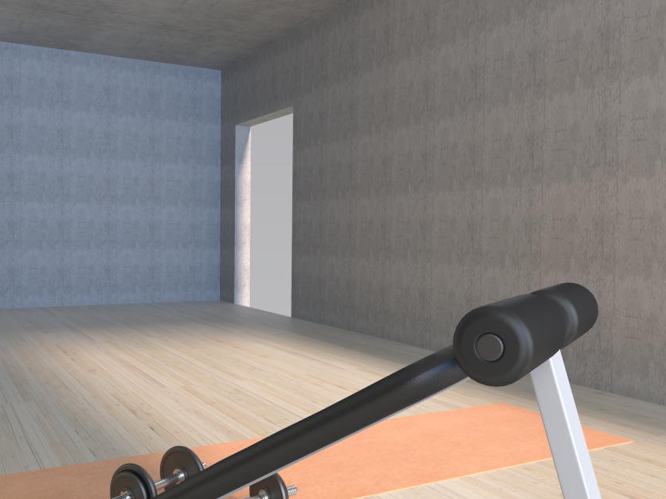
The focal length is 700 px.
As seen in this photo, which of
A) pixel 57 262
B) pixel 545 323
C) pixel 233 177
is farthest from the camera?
pixel 233 177

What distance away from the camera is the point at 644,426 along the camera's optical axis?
306 cm

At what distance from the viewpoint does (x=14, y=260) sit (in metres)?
7.27

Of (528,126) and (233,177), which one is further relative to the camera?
(233,177)

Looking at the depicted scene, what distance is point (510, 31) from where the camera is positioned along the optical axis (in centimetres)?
433

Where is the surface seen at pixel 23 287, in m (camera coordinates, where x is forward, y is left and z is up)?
(7.32, 3.29, -0.40)

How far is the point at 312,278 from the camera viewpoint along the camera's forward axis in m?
6.47

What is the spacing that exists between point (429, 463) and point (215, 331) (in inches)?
139

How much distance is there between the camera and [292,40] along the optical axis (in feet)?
22.3

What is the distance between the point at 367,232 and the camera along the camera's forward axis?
5.68 meters

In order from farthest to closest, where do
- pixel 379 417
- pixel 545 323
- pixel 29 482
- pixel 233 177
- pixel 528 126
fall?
pixel 233 177, pixel 528 126, pixel 29 482, pixel 379 417, pixel 545 323

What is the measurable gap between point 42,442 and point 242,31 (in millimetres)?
5015

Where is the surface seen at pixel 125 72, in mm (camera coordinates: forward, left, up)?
(7822, 2328, 1981)

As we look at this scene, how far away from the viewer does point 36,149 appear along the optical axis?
7355 millimetres

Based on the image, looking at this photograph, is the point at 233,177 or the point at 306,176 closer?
the point at 306,176

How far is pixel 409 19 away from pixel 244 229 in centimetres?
362

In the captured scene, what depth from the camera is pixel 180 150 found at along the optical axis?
8166mm

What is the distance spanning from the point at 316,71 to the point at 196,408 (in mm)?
3992

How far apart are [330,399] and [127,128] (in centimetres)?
539

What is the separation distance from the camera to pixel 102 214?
7.72m

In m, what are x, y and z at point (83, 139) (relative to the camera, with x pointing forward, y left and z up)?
(7.60, 2.73, 1.20)

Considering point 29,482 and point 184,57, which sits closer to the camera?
point 29,482

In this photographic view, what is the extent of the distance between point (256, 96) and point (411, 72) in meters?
2.75
